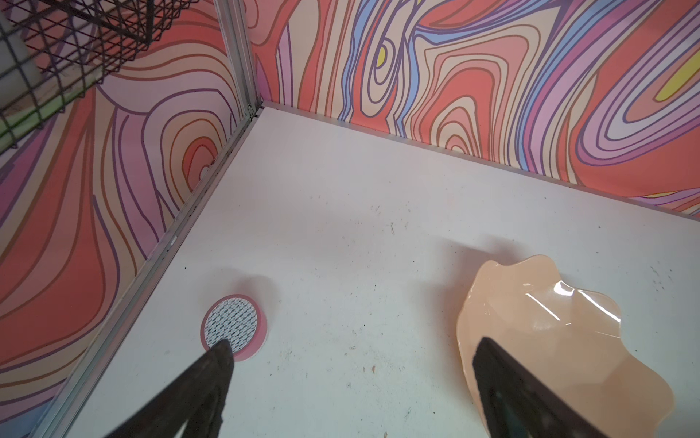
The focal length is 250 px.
Q: How far do I need to slide sideways to line up with the pink-rimmed disc located at (234, 321)? (in centimeters)
A: Around 12.6 cm left.
Q: Looking down the gripper's axis, how far ahead of the tips is the pink-rimmed disc located at (234, 321)? (in centimeters)
A: About 13.1 cm along the axis.
